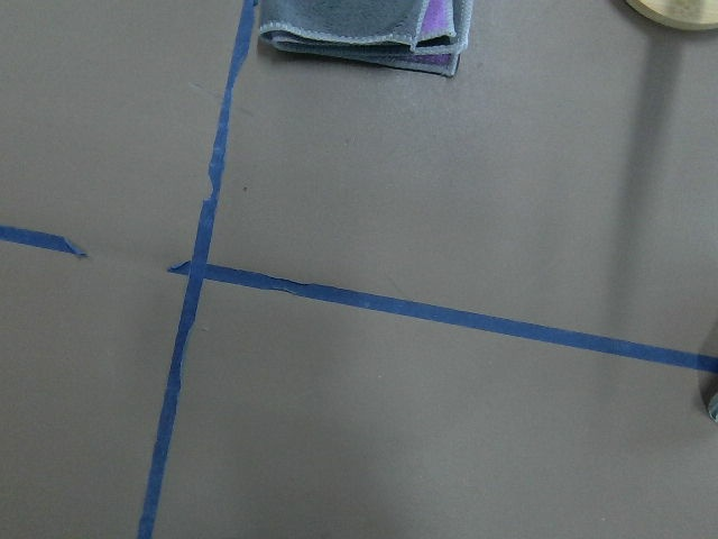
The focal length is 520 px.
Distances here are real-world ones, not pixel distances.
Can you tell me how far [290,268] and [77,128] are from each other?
16.8 cm

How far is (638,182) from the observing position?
338 millimetres

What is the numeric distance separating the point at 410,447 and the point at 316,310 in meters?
0.108

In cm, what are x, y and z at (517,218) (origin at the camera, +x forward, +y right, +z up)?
(33.8, 10.3, 3.2)

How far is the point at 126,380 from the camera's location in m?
0.339

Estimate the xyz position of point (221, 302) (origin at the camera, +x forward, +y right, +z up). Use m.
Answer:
(0.339, -0.091, -0.023)

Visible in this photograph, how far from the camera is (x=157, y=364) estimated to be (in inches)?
13.35

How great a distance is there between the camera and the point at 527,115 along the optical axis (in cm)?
33.9

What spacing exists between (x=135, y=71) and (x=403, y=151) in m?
0.184

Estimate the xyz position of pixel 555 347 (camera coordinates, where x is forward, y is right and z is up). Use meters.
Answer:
(0.337, 0.127, -0.052)

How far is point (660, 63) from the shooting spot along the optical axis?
33.9 cm

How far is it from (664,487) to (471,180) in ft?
0.774

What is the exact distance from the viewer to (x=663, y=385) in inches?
13.25

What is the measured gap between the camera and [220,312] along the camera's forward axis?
339 mm

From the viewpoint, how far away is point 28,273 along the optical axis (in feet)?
1.117

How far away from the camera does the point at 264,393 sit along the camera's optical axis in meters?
0.338

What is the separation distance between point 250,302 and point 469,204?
0.514 feet

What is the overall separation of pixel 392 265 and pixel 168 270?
0.146 m
